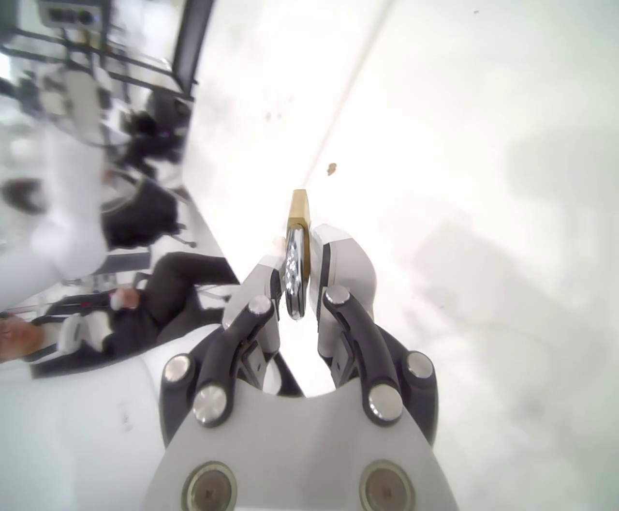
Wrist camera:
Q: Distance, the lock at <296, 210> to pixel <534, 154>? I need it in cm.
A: 14.4 cm
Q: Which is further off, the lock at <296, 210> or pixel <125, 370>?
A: Pixel <125, 370> is further.
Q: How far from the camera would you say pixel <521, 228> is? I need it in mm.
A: Roughly 135 mm.
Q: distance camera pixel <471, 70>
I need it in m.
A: I'd say 0.145 m.
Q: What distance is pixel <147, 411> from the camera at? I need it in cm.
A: I'd say 29.3 cm.
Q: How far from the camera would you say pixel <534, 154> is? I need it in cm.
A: It's 12.7 cm away.
